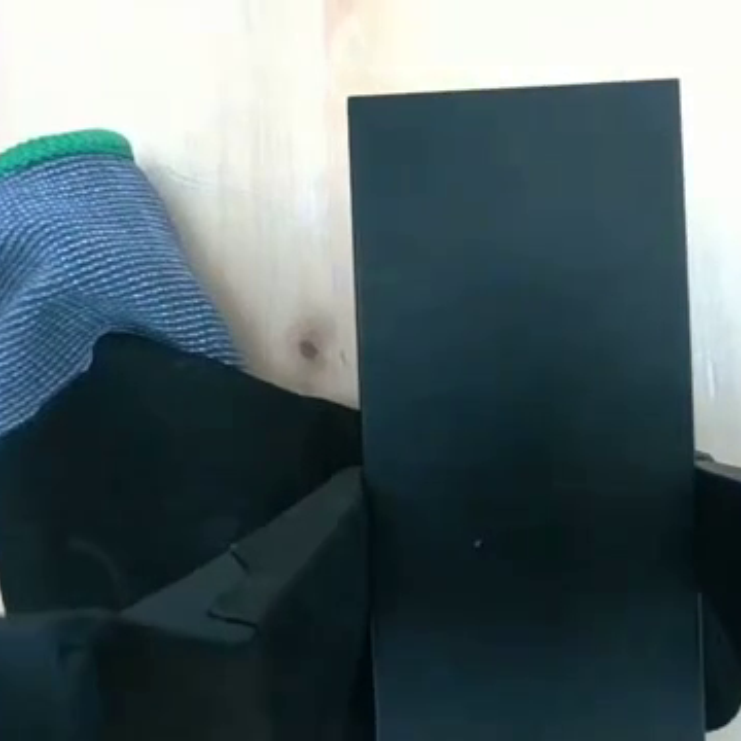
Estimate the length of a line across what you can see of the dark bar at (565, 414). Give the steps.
True size ≈ 4.7 cm
Edges: (365, 423), (690, 410)
Apparent size = √((690 - 365)² + (423 - 410)²) = 325 px
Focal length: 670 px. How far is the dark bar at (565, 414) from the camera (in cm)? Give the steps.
Depth = focal length · true size / apparent size = 670 · 4.7 / 325 = 9.7 cm
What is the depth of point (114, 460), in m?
0.119
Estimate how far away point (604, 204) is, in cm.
9.5
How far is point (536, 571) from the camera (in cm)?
9.7
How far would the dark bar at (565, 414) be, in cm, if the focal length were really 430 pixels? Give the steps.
Depth = focal length · true size / apparent size = 430 · 4.7 / 325 = 6.2 cm
